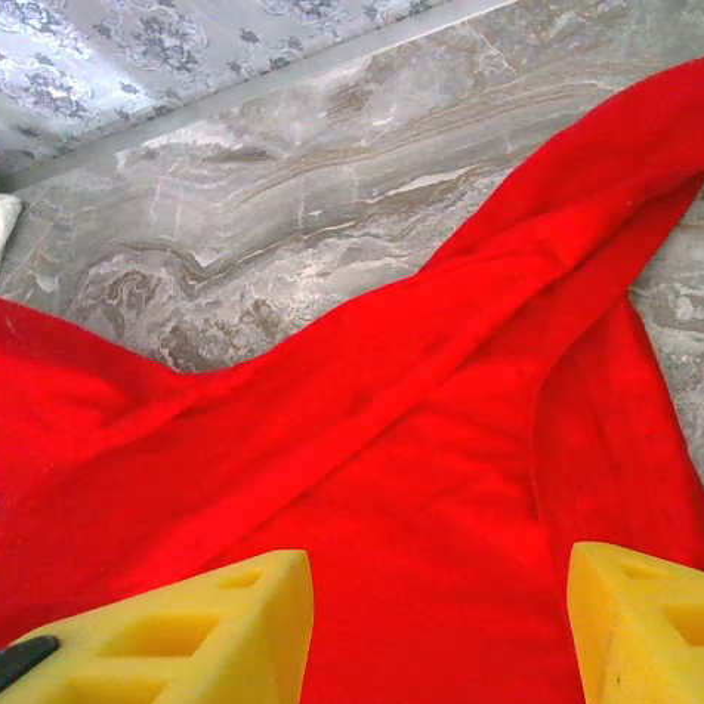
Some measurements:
[INFO] left or right from the fingertips to the red cloth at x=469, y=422: right
[INFO] the red cloth forward separation from fingertips along the gripper's pointing direction (mm): 171
